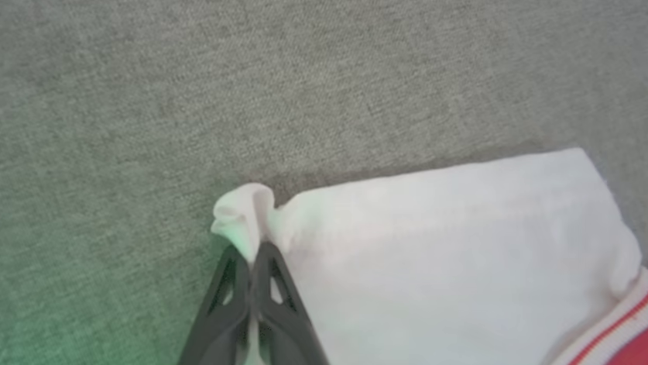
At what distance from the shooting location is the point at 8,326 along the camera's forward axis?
89 mm

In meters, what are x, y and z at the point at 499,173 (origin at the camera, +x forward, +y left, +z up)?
(0.151, -0.063, 0.003)

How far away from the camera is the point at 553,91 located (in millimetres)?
175

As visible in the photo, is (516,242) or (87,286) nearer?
(87,286)

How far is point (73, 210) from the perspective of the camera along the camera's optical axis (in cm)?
9.9

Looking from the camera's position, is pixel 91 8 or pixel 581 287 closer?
pixel 91 8

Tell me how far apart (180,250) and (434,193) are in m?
0.087

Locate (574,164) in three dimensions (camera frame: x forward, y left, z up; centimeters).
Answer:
(16.6, -9.8, 0.7)

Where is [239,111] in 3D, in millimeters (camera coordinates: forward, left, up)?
(122, 27, 23)

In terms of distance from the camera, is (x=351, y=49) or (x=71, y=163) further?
(x=351, y=49)

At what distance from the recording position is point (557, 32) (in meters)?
0.182

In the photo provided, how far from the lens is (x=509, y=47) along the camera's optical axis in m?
0.170

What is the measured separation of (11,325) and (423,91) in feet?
0.502

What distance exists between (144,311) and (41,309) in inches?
1.10

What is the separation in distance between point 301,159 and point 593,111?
13.6cm

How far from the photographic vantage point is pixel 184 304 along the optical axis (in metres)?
0.107

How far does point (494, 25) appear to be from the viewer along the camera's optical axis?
169 millimetres

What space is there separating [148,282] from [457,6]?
0.509 ft

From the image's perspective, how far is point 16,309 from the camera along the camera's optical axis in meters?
0.090

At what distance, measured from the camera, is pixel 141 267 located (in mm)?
104

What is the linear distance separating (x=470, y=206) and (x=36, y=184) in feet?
0.457
